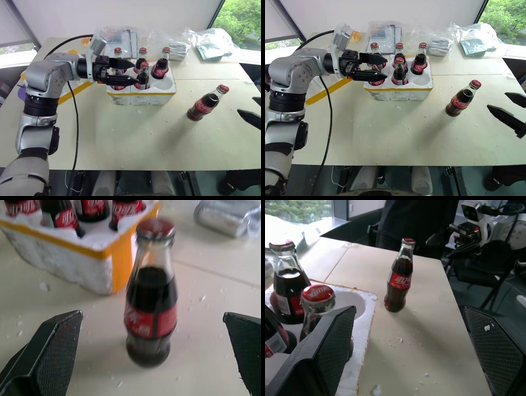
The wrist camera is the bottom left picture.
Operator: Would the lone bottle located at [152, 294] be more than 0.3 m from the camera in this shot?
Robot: No.
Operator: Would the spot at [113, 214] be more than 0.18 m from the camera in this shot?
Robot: Yes.
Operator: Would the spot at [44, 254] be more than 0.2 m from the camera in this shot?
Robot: Yes.
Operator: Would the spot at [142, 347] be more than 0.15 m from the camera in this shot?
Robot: Yes.
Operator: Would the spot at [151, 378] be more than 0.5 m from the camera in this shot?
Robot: No.
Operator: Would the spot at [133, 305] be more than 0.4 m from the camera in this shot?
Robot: No.
